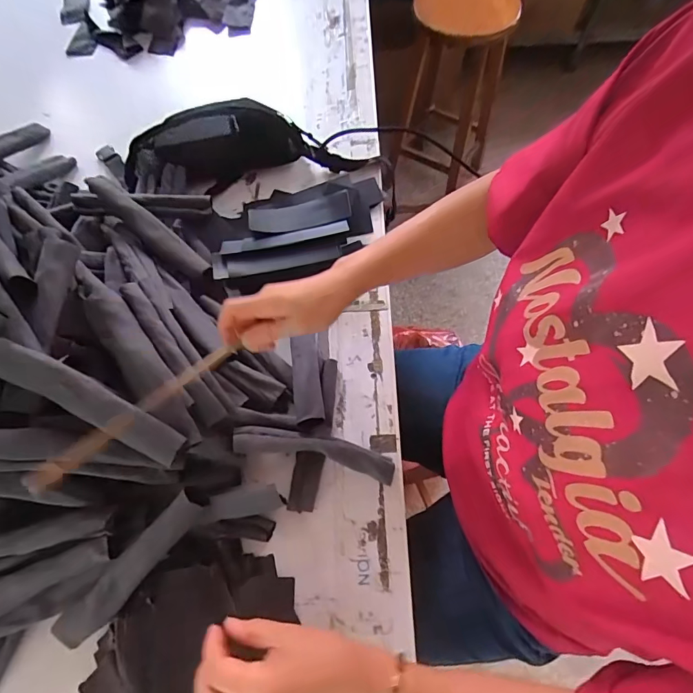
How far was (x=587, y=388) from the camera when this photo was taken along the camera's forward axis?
0.26 metres

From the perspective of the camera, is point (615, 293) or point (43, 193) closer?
point (615, 293)

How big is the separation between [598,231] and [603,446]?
0.14 m

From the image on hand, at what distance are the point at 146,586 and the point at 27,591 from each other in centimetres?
11.9

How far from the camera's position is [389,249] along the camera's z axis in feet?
1.51

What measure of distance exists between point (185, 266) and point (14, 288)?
0.19 meters

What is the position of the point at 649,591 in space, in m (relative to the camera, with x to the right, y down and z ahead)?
(0.160, 0.129, 0.222)

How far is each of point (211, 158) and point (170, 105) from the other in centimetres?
57.4

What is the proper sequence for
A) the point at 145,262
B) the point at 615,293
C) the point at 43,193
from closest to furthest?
the point at 615,293
the point at 145,262
the point at 43,193

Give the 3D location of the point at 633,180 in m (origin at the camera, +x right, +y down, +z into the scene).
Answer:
(0.171, -0.099, 0.251)

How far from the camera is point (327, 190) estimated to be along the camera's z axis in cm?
62.8

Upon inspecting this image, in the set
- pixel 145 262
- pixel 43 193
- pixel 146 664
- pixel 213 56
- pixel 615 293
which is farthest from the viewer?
pixel 213 56

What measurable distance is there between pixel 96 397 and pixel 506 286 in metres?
0.39

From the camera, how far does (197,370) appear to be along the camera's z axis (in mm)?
404

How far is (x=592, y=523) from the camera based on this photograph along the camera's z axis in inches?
9.96

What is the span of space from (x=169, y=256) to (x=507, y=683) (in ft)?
1.88

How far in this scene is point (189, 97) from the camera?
103.5 centimetres

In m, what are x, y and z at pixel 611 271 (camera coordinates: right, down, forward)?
(0.165, -0.047, 0.263)

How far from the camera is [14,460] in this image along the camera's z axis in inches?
14.97

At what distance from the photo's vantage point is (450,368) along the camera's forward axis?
613 millimetres

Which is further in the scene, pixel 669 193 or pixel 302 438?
pixel 302 438

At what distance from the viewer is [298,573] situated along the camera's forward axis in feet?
1.51

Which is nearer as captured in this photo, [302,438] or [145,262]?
[302,438]
